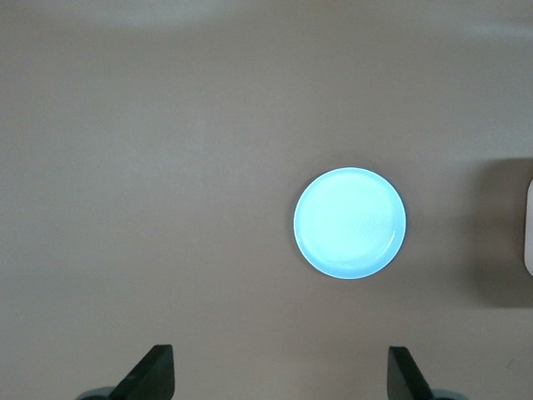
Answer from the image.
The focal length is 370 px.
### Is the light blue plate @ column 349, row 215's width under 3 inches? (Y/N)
N

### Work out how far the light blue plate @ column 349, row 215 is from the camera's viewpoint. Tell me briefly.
The light blue plate @ column 349, row 215 has a depth from the camera of 24.3 inches.

